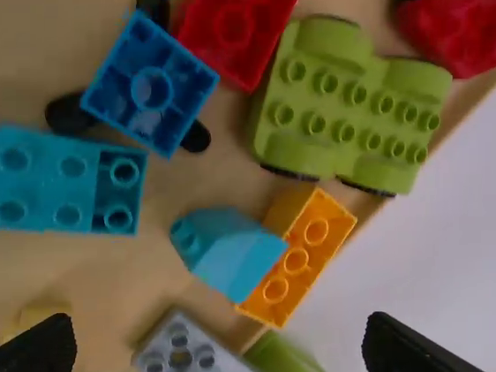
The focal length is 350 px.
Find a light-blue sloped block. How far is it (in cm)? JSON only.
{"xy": [231, 250], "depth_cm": 13.5}
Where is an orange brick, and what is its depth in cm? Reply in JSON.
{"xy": [311, 246], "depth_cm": 16.4}
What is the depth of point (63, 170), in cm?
11.6
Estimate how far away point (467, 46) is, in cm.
15.4
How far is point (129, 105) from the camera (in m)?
0.113
